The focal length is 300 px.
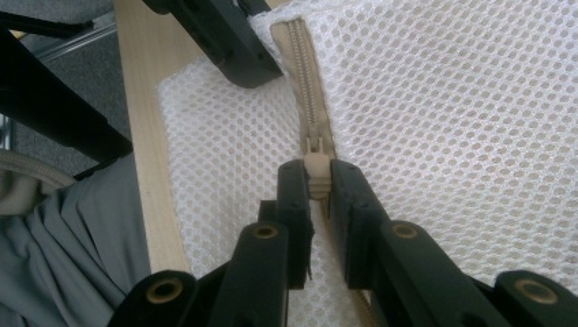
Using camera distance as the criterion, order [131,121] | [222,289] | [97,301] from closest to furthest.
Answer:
[222,289] < [131,121] < [97,301]

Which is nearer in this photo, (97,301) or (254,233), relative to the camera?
(254,233)

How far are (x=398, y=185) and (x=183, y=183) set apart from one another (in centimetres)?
9.3

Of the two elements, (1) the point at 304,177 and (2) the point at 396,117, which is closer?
(1) the point at 304,177

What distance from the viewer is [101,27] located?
1016 mm

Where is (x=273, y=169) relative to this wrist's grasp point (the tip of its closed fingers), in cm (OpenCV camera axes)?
(-1.5, -0.4, 0.9)

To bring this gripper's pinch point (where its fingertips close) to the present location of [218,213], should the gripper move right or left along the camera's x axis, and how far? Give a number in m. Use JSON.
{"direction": "left", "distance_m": 0.039}

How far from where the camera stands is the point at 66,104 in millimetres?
288

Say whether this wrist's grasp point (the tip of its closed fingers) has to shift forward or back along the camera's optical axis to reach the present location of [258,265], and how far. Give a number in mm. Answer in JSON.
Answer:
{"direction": "back", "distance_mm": 56}

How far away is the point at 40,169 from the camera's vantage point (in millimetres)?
295

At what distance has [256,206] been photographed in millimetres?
119

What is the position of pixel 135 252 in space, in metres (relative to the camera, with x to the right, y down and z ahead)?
(-0.106, 0.062, 0.204)

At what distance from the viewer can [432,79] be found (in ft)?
0.410

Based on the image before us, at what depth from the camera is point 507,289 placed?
53mm

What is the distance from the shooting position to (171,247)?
133 millimetres

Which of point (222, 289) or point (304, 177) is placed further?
point (304, 177)

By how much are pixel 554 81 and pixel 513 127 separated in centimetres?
2.5

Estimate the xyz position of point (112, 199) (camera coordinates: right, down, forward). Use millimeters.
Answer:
(-130, 27, 218)

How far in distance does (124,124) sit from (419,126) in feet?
3.118

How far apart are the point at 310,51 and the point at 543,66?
9.5cm

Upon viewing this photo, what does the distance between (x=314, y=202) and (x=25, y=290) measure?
0.692ft

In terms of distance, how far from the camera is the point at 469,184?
0.113 meters

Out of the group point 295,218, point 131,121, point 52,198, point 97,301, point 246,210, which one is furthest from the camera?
point 52,198

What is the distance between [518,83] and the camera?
119 mm

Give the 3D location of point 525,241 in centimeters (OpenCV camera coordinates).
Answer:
(8.5, 2.8, 10.5)

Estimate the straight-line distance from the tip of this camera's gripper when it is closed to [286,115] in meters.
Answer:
0.034

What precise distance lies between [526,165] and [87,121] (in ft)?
1.223
